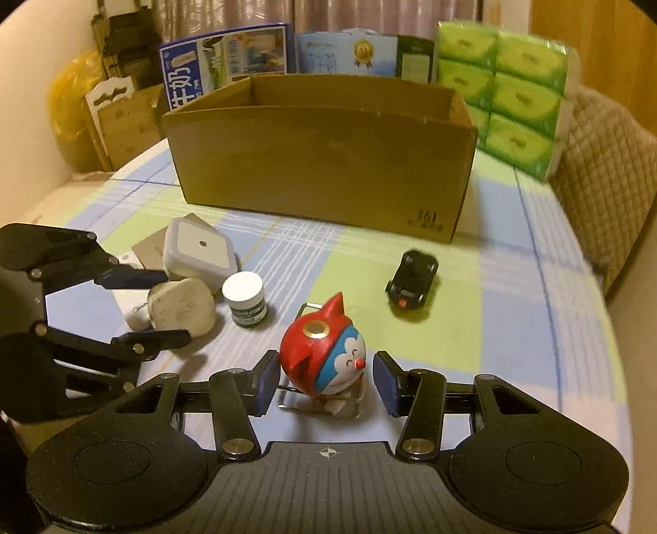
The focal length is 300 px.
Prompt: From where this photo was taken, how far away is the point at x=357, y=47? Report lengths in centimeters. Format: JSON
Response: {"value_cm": 43.0}

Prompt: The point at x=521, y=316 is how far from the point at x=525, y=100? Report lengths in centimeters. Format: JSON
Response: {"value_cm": 38.7}

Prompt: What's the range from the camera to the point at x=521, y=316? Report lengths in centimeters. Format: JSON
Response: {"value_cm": 23.4}

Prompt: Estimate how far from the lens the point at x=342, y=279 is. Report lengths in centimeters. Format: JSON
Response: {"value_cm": 27.2}

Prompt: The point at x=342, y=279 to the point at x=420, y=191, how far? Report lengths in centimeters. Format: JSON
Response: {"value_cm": 11.1}

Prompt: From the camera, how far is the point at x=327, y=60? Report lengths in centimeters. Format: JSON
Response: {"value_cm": 49.2}

